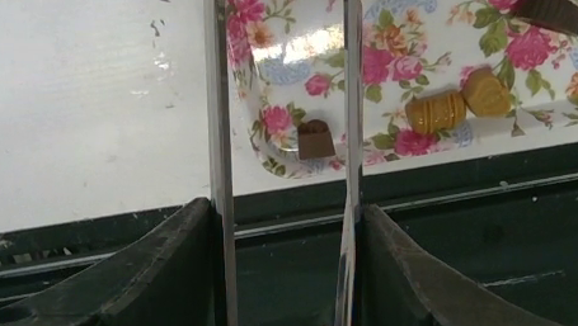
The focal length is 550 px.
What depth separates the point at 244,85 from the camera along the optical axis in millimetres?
295

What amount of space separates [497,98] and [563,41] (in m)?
0.053

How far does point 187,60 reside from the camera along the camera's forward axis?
0.304m

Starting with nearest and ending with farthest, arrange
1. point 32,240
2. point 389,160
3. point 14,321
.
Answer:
point 14,321 < point 389,160 < point 32,240

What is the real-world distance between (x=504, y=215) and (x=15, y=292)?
0.324 meters

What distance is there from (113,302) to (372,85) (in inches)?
9.87

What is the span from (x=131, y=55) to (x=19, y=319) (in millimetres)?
249

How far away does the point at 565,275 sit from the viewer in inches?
14.94

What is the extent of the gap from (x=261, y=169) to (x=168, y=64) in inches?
3.25

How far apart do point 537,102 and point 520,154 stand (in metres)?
0.038

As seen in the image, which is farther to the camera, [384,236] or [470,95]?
[470,95]

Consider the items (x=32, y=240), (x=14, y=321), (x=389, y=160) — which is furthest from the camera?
(x=32, y=240)

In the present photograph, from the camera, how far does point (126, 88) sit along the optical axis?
30.9cm

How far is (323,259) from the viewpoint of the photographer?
36.6 cm

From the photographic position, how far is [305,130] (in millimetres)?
315

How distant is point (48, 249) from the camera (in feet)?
1.180

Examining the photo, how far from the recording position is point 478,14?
0.970 feet

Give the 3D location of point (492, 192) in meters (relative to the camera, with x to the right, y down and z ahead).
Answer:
(0.133, 0.019, 0.356)

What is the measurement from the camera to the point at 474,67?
12.19 inches

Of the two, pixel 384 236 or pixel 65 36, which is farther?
pixel 65 36

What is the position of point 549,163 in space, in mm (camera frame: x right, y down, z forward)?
(168, 0, 347)

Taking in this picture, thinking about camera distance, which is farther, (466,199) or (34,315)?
(466,199)

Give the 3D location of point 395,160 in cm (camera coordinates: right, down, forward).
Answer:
(6.6, -0.2, 33.8)
